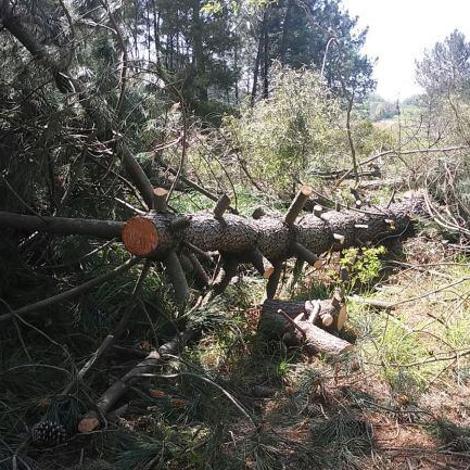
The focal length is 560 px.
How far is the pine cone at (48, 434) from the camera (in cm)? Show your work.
Opposite edges: (30, 433), (67, 433)
Real span ≈ 16.1 cm
Span in pixels = 67 - 30 = 37 px
Depth = focal length * real span / span in pixels = 560 * 16.1 / 37 = 243.7 cm
